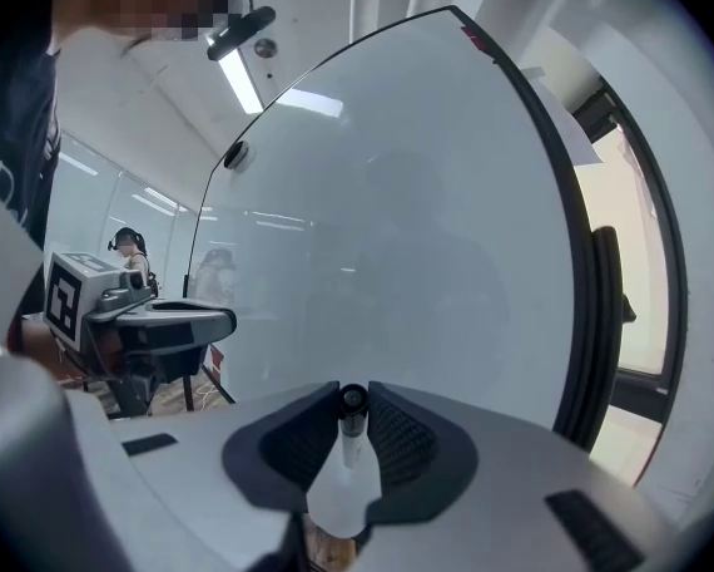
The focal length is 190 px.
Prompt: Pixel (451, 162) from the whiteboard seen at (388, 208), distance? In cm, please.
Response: 7.9 cm

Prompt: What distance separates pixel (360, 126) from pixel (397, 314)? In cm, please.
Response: 26.7 cm

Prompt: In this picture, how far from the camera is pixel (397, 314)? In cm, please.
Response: 17.5 cm

